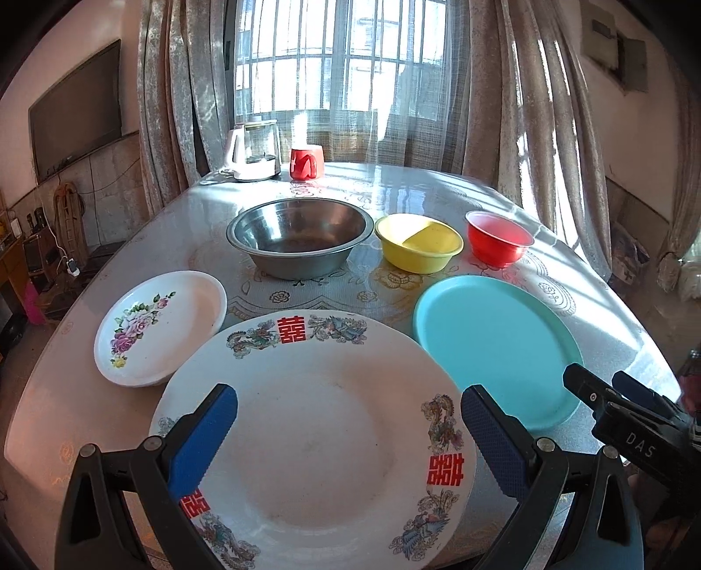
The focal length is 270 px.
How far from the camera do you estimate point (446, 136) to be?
38.27 inches

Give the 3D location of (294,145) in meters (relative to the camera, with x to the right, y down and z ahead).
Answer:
(-0.227, -0.675, 0.969)

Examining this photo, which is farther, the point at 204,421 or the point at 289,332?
the point at 289,332

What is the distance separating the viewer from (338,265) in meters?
0.309

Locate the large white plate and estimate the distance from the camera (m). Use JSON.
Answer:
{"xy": [316, 438], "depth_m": 0.162}

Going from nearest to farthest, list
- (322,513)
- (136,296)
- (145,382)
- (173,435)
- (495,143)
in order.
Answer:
(173,435) → (322,513) → (145,382) → (136,296) → (495,143)

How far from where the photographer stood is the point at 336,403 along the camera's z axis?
0.183m

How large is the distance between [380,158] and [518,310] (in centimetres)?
100.8

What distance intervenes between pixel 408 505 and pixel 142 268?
437mm

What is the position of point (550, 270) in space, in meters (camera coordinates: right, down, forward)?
(0.358, -0.063, 0.374)

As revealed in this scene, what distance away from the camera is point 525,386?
201 mm

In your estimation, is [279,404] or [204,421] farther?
[279,404]

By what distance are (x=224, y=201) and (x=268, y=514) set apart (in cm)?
58.6

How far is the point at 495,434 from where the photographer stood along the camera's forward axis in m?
0.074

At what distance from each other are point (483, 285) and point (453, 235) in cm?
8.2

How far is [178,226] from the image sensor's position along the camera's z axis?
431 millimetres

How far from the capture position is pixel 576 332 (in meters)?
0.261

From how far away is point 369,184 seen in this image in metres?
0.626
